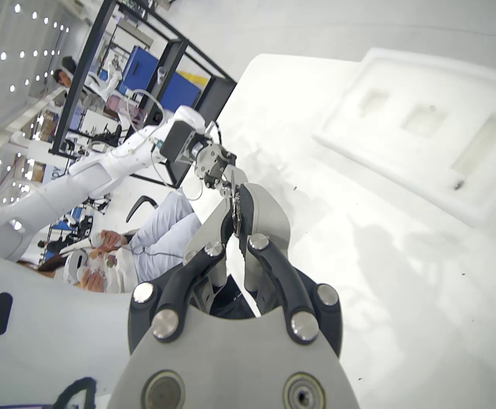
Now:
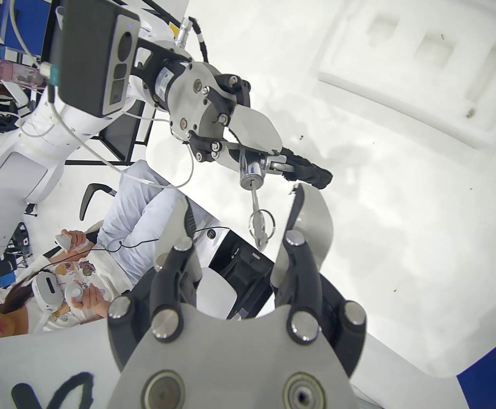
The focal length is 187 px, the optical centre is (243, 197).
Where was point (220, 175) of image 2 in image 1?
hidden
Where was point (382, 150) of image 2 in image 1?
[365, 213]
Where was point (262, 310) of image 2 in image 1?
hidden
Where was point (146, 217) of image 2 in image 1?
[170, 233]
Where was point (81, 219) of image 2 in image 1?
[126, 221]
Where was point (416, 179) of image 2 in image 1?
[399, 251]
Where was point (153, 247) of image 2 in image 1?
[166, 259]
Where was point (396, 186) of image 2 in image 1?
[376, 254]
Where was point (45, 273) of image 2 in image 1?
[81, 251]
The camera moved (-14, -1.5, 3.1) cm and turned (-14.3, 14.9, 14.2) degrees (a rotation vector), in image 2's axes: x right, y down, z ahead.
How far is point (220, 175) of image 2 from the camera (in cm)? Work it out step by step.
In image 1: hidden, so can't triangulate
Depth ≈ 51.2 cm
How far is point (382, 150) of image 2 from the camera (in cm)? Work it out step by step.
In image 1: (365, 213)
Lens distortion: too large to triangulate
Depth ≈ 33.6 cm
